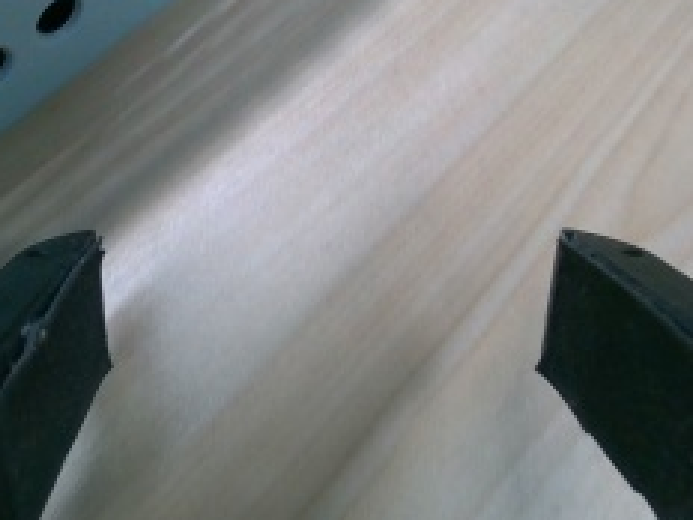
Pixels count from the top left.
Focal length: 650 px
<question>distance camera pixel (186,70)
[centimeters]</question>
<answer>About 13.1 centimeters.</answer>
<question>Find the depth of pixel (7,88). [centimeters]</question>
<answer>11.0 centimeters from the camera.</answer>
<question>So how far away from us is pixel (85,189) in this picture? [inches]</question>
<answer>I'd say 4.7 inches.</answer>
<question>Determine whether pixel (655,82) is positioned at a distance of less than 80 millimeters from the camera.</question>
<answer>nope</answer>
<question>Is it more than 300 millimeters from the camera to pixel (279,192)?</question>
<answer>nope</answer>
